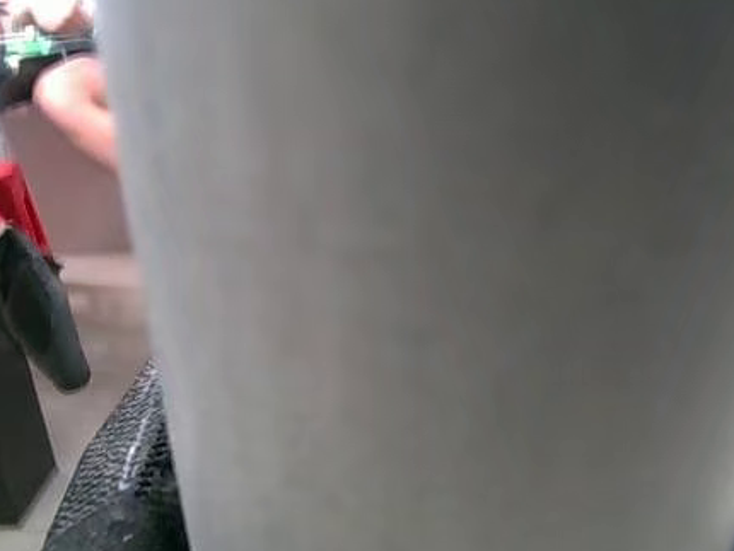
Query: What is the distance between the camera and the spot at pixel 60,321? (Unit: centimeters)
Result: Roughly 25.7 centimeters
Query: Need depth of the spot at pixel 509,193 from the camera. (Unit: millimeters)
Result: Roughly 49 millimeters
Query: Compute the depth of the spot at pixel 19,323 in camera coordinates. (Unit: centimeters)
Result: Roughly 25.5 centimeters
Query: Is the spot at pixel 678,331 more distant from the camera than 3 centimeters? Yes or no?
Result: Yes
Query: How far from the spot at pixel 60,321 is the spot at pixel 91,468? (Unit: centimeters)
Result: Roughly 21.0 centimeters
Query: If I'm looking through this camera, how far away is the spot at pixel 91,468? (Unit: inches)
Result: Roughly 2.6 inches
